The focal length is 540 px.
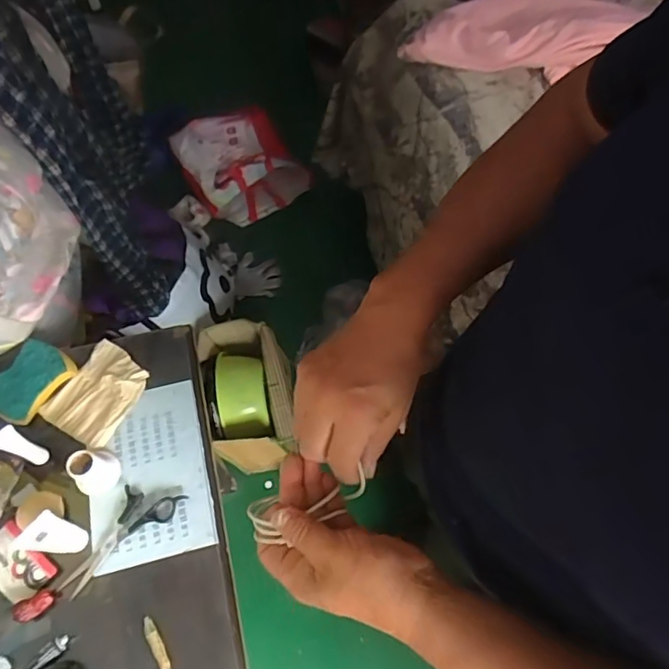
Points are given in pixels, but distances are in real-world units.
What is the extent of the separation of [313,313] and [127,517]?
1131 millimetres

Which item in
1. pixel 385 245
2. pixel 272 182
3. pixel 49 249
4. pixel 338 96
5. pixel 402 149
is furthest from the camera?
pixel 272 182

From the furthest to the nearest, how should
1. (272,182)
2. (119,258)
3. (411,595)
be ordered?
(272,182), (119,258), (411,595)

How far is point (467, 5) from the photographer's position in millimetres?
1154

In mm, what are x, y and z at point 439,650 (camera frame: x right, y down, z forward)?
(69, 207, 353)

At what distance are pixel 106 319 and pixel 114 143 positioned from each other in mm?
514

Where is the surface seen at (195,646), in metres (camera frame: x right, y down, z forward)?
(-0.151, 0.340, 0.587)

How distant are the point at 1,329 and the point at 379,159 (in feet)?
2.99

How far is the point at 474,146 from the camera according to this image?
3.474 feet

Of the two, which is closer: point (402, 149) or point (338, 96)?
point (402, 149)

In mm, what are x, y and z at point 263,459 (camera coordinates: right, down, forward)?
(-188, 331, 1426)

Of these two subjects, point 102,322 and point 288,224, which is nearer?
point 102,322

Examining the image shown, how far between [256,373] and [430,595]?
1039 millimetres

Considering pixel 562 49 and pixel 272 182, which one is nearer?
pixel 562 49

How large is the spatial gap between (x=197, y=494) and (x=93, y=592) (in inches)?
5.96

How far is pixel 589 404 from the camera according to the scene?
0.34 metres

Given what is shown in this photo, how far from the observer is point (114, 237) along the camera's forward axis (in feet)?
2.53

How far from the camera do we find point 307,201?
1.90 meters

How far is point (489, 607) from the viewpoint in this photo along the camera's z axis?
37.8 centimetres

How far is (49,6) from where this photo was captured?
748mm

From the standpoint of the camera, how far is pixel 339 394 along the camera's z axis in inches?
15.47

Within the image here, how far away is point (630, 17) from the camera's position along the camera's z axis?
100.3 centimetres

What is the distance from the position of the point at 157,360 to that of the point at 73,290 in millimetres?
246
